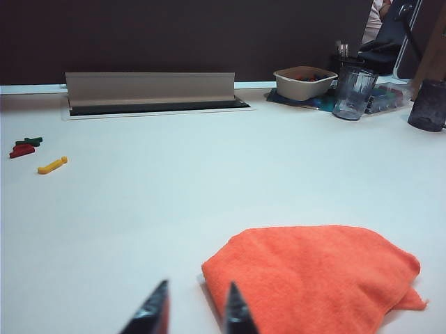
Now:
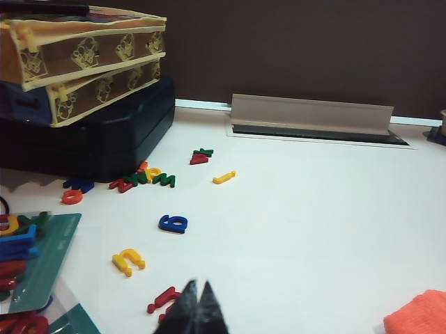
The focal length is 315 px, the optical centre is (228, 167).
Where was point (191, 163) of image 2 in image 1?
[11, 156]
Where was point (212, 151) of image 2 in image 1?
[40, 139]
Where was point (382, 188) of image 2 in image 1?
[221, 148]
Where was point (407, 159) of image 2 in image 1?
[246, 119]
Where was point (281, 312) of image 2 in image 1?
[103, 288]
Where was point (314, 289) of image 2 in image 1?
[142, 256]
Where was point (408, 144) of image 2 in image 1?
[249, 106]
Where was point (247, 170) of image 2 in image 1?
[82, 154]
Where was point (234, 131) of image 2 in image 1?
[71, 114]
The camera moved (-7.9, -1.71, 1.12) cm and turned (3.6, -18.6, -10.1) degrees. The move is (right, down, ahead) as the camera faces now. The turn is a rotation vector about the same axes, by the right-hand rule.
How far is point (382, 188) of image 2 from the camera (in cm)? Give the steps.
In image 1: (221, 148)
Lens distortion: small
With the camera's turn undone = (221, 148) rotated by (-3.6, 18.6, 10.1) degrees = (328, 176)
Parallax in x = 328 - 382 = -54 px
Pixels from centre = 328 - 228 = 100 px
Depth = (focal length * move right - pixels from centre * move ahead) / parallax = (315 * (-7.9) - 100 * 1.12) / (-54) = (-2488.5 - 112) / (-54) = -2600.5 / (-54) = 48.2 cm
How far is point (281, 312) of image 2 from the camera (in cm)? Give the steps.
In image 1: (103, 288)
Lens distortion: small
With the camera's turn undone = (103, 288) rotated by (-3.6, 18.6, 10.1) degrees = (190, 287)
Parallax in x = 190 - 281 = -91 px
Pixels from centre = 190 - 228 = -38 px
Depth = (focal length * move right - pixels from centre * move ahead) / parallax = (315 * (-7.9) - (-38) * 1.12) / (-91) = (-2488.5 - (-42.56)) / (-91) = -2445.94 / (-91) = 26.9 cm
